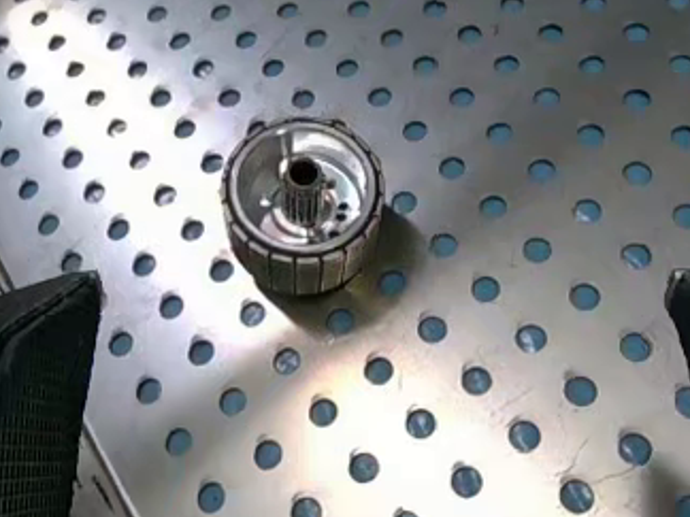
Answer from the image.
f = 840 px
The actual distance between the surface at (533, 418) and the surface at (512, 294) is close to 28 millimeters.
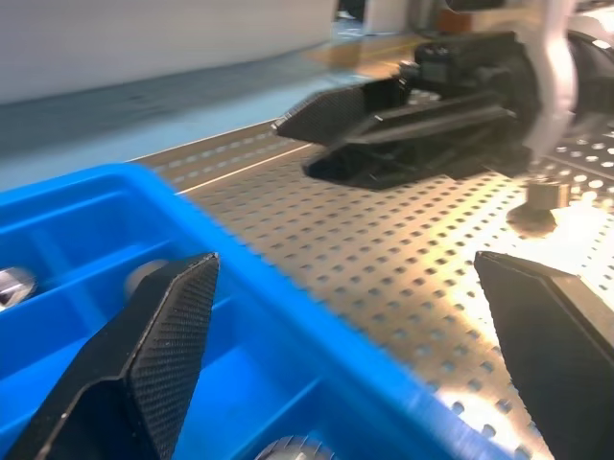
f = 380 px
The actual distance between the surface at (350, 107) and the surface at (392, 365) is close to 119 millimeters.
